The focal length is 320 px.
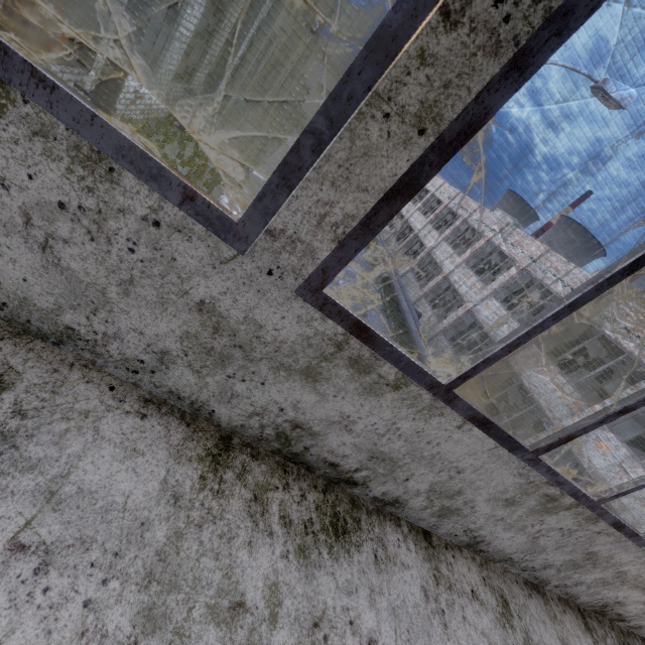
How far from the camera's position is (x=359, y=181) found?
92cm

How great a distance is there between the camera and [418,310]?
23.1 metres

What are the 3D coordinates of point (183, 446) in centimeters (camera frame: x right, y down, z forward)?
(-58, 52, 135)

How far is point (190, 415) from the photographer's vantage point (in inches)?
57.8

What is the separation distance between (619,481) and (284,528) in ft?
43.1

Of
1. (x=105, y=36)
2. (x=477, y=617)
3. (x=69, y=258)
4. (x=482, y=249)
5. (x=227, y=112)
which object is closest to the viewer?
(x=69, y=258)

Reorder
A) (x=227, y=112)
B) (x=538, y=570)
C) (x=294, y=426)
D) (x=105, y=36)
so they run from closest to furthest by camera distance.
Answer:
(x=294, y=426), (x=538, y=570), (x=105, y=36), (x=227, y=112)

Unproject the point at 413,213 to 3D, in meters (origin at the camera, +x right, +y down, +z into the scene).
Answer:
(9.48, -11.37, 33.53)

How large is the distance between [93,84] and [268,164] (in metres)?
16.5

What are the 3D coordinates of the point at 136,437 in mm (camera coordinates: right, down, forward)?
(-720, 447, 1248)

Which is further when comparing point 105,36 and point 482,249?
point 482,249

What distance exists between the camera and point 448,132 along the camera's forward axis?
856 millimetres

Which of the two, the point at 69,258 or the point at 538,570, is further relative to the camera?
the point at 538,570

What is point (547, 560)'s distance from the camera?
2.32 meters

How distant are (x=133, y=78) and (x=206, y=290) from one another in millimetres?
16204

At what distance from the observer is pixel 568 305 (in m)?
1.15

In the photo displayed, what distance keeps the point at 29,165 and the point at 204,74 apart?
22.6 meters

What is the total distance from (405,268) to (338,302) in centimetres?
2797

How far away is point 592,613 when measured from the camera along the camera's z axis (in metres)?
2.90

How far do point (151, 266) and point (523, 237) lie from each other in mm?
22392

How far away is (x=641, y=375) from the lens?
53.5ft

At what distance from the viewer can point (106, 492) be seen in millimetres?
1074
